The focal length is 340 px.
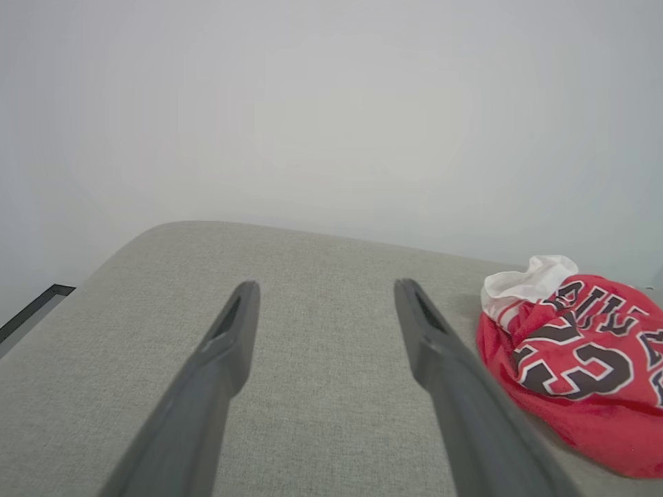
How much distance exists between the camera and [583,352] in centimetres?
25.5

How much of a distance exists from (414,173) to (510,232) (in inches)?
9.48

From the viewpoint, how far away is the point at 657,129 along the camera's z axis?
58.9 centimetres

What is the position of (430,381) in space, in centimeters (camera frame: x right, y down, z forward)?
(2.2, 3.0, 7.8)

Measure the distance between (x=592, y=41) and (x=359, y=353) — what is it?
0.618 metres

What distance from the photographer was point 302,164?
60.9 centimetres

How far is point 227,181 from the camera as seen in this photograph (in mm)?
628

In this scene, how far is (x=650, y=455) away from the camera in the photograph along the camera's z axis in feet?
0.750

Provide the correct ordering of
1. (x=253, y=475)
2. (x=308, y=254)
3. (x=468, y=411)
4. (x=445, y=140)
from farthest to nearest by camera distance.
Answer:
(x=445, y=140) → (x=308, y=254) → (x=253, y=475) → (x=468, y=411)

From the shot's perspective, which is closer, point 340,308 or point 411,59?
point 340,308

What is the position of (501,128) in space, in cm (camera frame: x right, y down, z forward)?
(29.4, -20.8, 58.3)

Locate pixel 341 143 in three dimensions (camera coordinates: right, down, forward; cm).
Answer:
(1.7, -18.3, 59.2)

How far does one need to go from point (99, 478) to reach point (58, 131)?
24.84 inches

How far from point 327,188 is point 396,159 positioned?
5.35 inches

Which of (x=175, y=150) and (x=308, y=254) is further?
(x=175, y=150)

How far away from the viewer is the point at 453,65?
1.753ft

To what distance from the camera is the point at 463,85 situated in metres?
0.549

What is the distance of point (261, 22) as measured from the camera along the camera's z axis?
503 millimetres

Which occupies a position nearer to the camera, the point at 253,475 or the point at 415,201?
the point at 253,475

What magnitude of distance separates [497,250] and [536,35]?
1.268 feet

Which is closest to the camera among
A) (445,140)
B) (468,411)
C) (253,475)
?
(468,411)

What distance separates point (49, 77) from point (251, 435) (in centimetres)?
67.5

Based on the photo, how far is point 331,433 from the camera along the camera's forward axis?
0.815 feet
